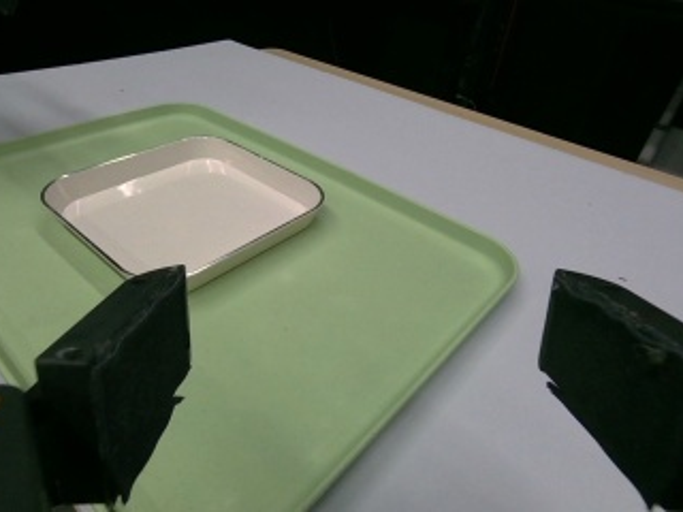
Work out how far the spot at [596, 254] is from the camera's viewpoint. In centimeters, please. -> 34.2 centimeters.
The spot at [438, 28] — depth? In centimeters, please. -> 178.6 centimeters.
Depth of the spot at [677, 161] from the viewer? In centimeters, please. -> 157.8 centimeters.
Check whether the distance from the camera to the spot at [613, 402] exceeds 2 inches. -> Yes.
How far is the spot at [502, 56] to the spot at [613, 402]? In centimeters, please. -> 205.7 centimeters.
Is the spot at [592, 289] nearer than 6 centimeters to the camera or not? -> No.
